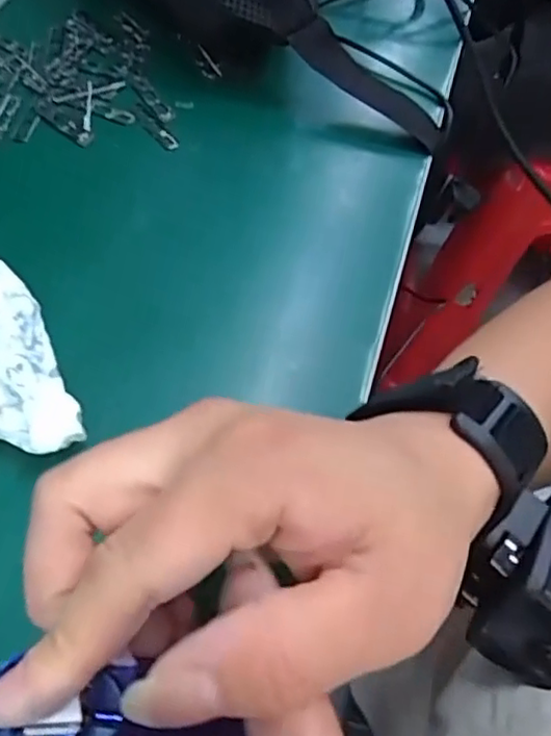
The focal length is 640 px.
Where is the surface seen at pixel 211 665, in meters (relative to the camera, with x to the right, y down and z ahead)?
(-0.014, 0.061, 0.135)

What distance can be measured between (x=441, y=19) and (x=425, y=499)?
395 millimetres

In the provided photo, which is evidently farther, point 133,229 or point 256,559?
point 133,229

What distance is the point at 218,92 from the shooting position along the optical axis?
1.242 feet

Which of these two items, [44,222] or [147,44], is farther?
[147,44]

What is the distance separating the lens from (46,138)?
0.35 m

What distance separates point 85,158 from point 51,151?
2.0cm

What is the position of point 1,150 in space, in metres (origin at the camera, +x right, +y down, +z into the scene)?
(-0.153, -0.121, 0.343)

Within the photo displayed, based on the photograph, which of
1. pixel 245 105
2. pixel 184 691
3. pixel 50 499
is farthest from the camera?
pixel 245 105

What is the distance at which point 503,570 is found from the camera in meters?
0.21

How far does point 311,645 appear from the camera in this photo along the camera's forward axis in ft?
0.46

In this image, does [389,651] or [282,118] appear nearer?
[389,651]

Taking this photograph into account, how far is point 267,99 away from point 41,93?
13.4 cm

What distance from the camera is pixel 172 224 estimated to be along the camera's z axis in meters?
0.35

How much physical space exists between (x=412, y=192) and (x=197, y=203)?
11.8 cm

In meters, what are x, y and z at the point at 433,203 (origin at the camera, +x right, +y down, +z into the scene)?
(0.094, -0.099, 0.392)

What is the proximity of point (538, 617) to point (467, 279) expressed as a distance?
780mm

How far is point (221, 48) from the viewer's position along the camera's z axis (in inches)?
14.65

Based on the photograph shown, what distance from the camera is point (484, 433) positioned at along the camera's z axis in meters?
0.20

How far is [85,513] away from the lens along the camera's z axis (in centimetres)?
15.9

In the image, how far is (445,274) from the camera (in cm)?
92.3

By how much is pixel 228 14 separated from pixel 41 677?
0.34 m

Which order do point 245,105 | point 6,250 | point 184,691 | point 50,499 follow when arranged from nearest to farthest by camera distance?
point 184,691, point 50,499, point 6,250, point 245,105
